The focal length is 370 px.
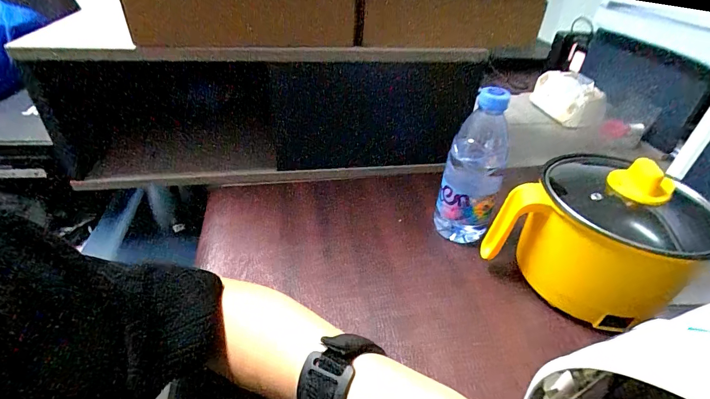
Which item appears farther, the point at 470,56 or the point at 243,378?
the point at 470,56

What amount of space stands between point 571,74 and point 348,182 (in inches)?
24.32

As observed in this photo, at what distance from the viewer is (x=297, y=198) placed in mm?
611

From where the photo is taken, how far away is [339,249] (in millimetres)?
706

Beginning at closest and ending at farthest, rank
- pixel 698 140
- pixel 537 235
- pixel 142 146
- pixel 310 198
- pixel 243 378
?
1. pixel 243 378
2. pixel 537 235
3. pixel 698 140
4. pixel 142 146
5. pixel 310 198

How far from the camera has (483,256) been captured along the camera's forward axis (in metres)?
0.44

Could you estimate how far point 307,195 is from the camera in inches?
24.06

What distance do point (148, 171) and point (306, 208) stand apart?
247mm

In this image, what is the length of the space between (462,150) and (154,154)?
431 mm

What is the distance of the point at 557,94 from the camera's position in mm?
815

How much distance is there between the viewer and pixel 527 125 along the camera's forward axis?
826 mm

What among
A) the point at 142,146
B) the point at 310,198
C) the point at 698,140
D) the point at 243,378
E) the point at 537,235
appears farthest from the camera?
the point at 310,198

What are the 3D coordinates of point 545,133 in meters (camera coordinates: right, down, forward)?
(0.422, -0.146, 0.812)

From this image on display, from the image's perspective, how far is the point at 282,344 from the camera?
26.9 cm

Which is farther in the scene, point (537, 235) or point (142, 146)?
point (142, 146)

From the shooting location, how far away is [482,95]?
0.40 m

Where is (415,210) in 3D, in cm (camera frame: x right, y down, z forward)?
(11.1, 1.9, 67.4)

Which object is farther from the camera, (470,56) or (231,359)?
(470,56)

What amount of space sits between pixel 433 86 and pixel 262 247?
0.41 meters

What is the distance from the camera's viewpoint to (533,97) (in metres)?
0.85

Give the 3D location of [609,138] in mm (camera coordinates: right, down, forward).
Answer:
(492, -119, 711)

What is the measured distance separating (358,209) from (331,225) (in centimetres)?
5.9

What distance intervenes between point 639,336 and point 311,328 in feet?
0.67
